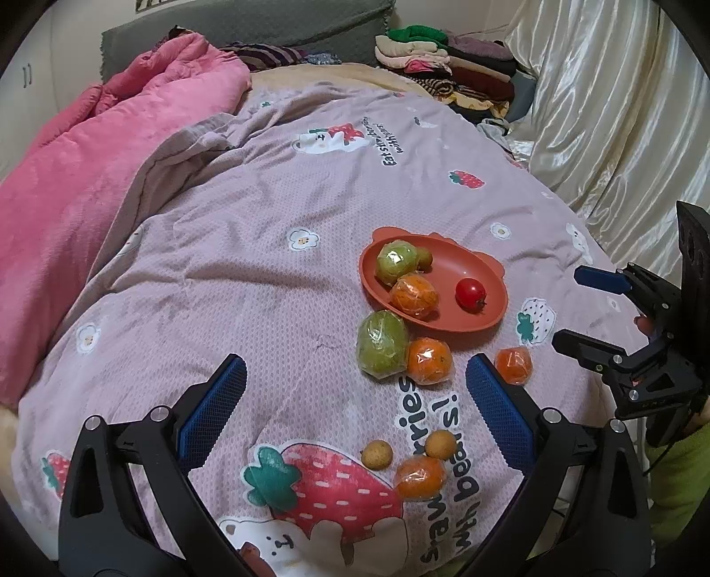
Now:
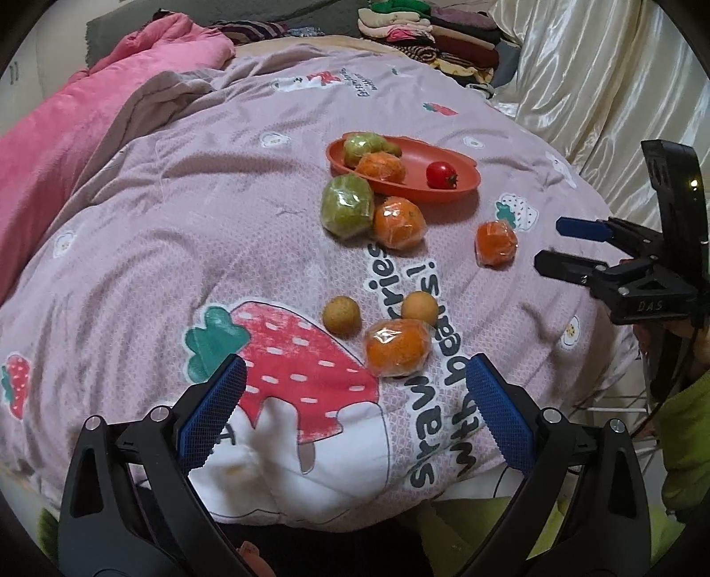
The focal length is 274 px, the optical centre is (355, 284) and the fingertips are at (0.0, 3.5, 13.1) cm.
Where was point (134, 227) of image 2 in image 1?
[165, 340]
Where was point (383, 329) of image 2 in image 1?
[412, 473]
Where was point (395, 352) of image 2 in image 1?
[420, 491]
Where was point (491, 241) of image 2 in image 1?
[510, 371]
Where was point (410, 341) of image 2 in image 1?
[432, 482]
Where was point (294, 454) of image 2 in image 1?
[339, 554]
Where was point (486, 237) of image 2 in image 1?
[505, 367]
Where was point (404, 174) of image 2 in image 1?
[437, 303]
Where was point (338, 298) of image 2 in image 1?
[375, 444]
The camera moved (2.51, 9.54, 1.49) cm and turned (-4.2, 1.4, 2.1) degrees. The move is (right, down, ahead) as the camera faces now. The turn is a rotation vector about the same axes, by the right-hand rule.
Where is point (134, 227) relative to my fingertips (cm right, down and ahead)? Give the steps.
Match in image 1: (165, 340)
Lens distortion: too large to triangulate
Depth by eye ≈ 17.7 cm
Right of the camera ≈ -19.2 cm
Down from the camera ≈ -5.0 cm
Offset = (right, down, depth) - fingertips = (-19.2, -5.0, 17.7) - (0.0, 3.5, 13.1) = (-19.2, -8.5, 4.6) cm
Is that point where the fingertips would close? no
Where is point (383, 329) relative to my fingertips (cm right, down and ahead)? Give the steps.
Match in image 1: (412, 473)
Lens distortion: too large to triangulate
Depth by eye ≈ 15.1 cm
Right of the camera = (x - centre x) × depth / focal length = (383 - 355) × 15.1 / 274 = 1.5 cm
Down from the camera = (y - centre y) × depth / focal length = (329 - 284) × 15.1 / 274 = 2.5 cm
Offset = (right, down, depth) - fingertips = (1.5, 2.5, 15.1) - (0.0, 3.5, 13.1) = (1.5, -1.0, 2.0) cm
Is that point where the fingertips would close? no
